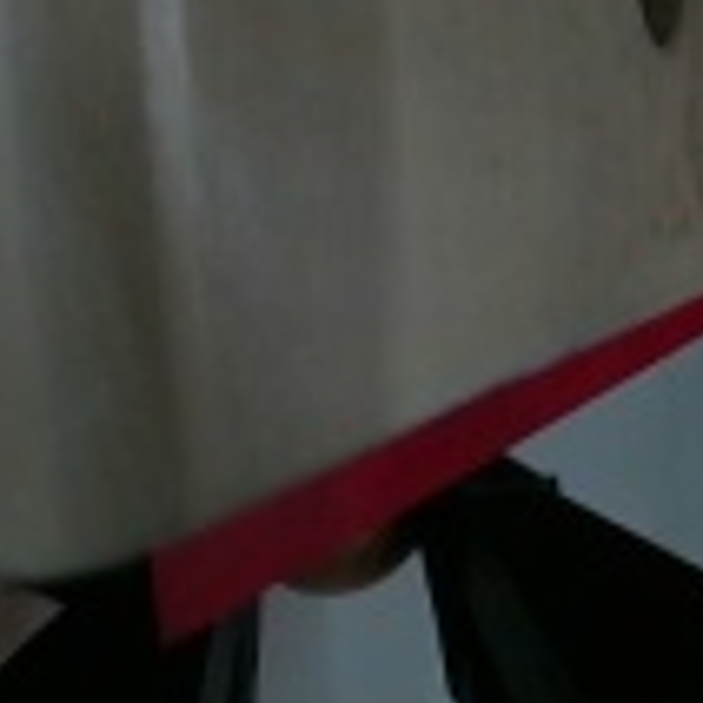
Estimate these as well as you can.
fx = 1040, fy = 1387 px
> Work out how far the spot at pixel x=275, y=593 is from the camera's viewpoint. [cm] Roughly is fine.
16
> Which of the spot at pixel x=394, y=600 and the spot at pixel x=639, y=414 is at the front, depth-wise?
spot at pixel x=394, y=600
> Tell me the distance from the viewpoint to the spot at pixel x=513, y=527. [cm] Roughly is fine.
11
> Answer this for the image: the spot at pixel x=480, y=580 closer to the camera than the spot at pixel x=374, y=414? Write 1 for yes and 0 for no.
0
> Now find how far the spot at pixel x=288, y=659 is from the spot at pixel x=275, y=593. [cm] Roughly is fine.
1
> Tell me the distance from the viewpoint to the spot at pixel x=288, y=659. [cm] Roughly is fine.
16
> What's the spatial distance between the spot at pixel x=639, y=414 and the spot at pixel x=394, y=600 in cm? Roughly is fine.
8
